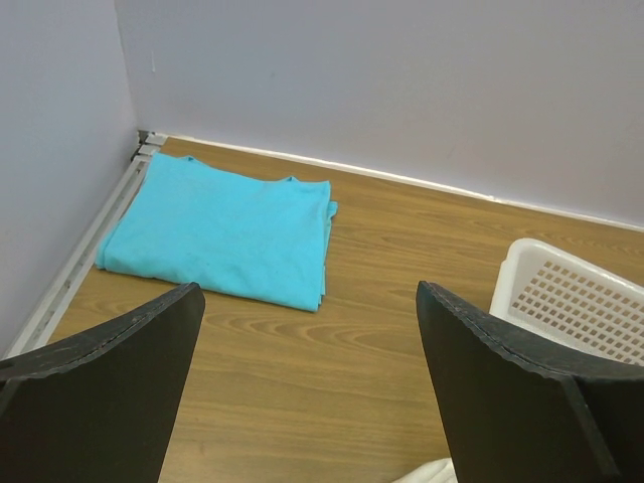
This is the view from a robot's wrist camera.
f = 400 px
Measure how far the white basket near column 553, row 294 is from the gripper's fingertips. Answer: ~424 millimetres
